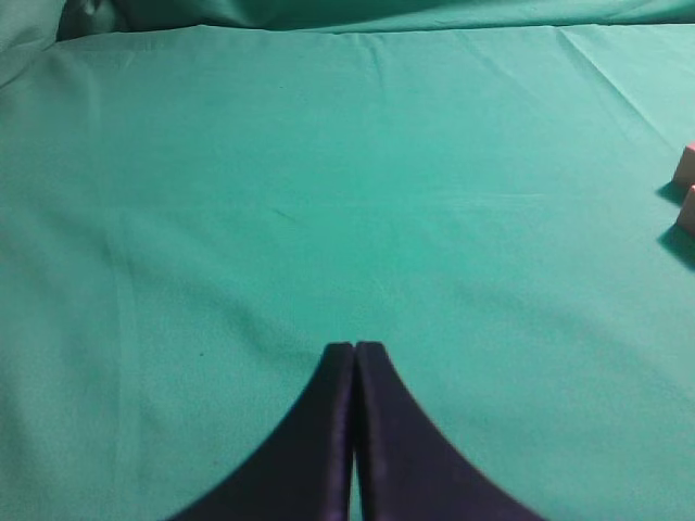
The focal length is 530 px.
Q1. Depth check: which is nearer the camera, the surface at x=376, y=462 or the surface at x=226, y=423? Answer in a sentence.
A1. The nearer to the camera, of the surface at x=376, y=462 and the surface at x=226, y=423, is the surface at x=376, y=462.

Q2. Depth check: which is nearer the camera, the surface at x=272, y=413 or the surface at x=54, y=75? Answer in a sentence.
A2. The nearer to the camera, of the surface at x=272, y=413 and the surface at x=54, y=75, is the surface at x=272, y=413.

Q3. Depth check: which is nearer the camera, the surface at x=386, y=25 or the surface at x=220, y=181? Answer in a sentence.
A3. The nearer to the camera, of the surface at x=386, y=25 and the surface at x=220, y=181, is the surface at x=220, y=181.

